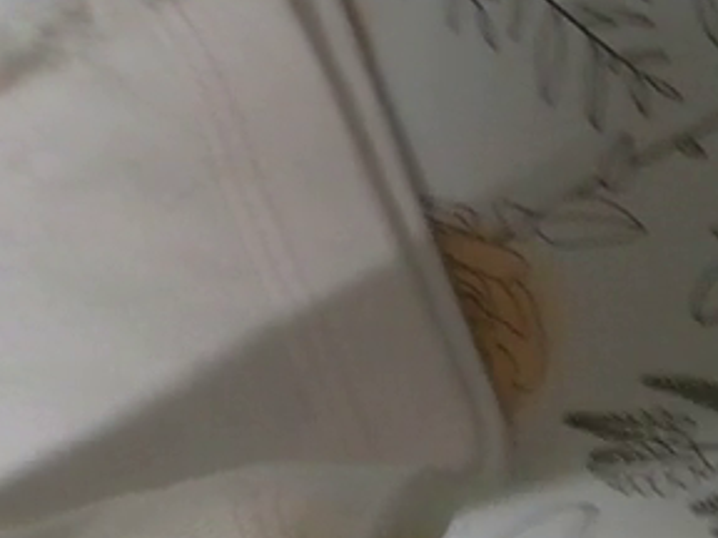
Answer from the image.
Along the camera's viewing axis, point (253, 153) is 12.9 cm out.
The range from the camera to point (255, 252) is 13.0 cm.
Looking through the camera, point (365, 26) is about 12.1 cm away.
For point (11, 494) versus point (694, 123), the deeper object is point (11, 494).
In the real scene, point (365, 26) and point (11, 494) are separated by 9.1 cm, point to point.
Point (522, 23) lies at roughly 11.4 cm from the camera.
